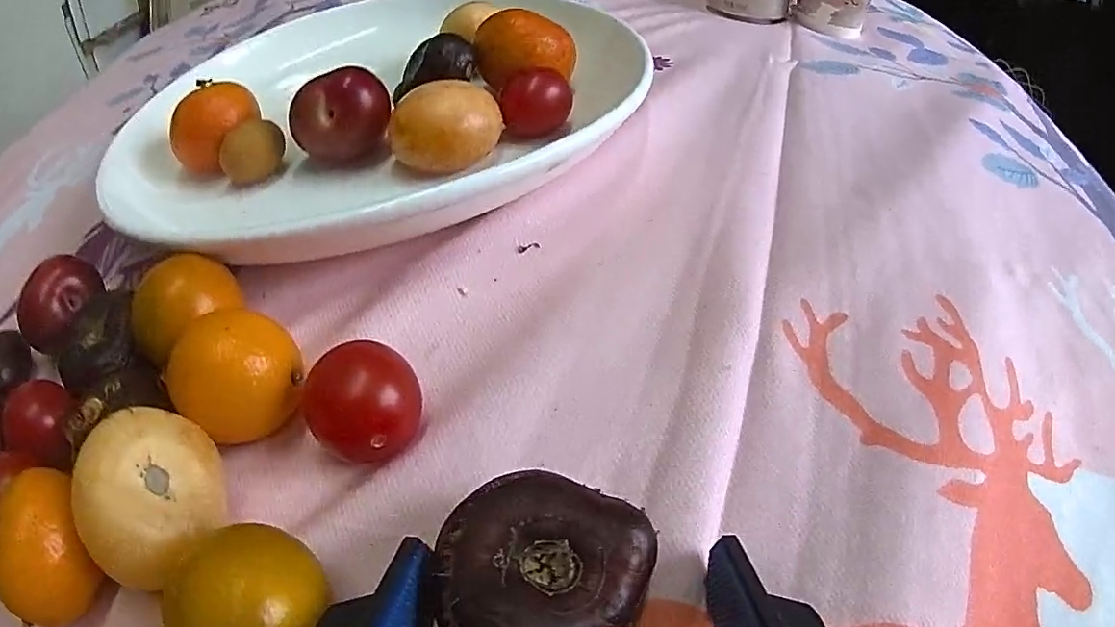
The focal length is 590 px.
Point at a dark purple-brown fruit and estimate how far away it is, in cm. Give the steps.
Pixel: (545, 566)
Edge pixels: (434, 552), (640, 610)
Span in the image = sqrt((640 - 434)^2 + (610 - 552)^2) = 214 px
Real span ≈ 4.0 cm
Distance = focal length * real span / span in the image = 590 * 4.0 / 214 = 11.0 cm
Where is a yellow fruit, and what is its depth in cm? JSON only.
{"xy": [251, 592], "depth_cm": 9.0}
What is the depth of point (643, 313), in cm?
16.9
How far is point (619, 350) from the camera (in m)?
0.16
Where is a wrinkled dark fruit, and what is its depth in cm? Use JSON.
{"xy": [101, 345], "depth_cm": 14.5}
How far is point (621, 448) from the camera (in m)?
0.14
